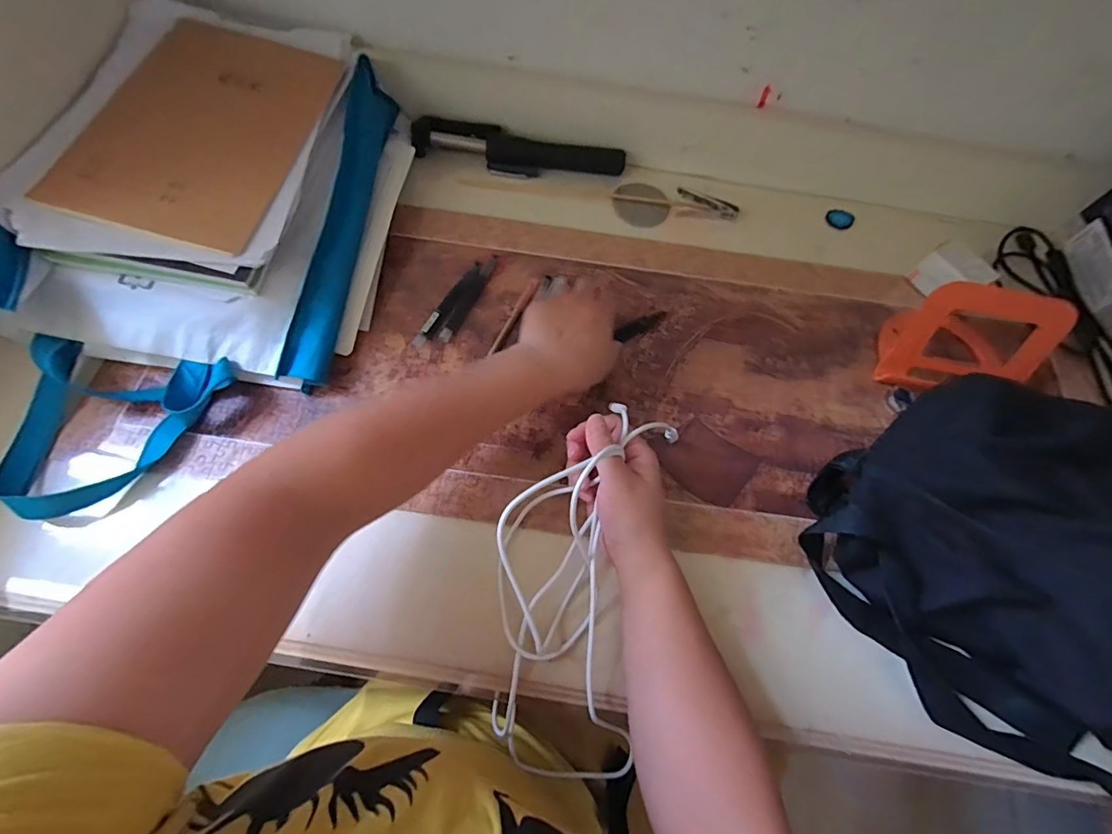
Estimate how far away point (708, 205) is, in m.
0.567
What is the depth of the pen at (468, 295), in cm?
50.2
